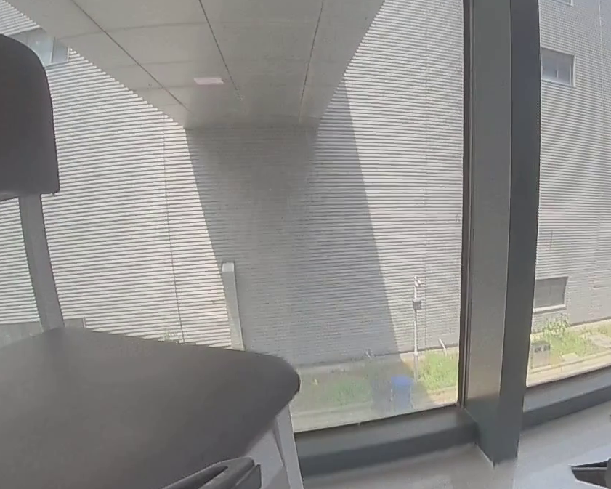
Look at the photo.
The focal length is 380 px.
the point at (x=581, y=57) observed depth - 70.8 cm.
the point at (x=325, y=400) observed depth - 78.5 cm.
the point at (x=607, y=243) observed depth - 77.6 cm.
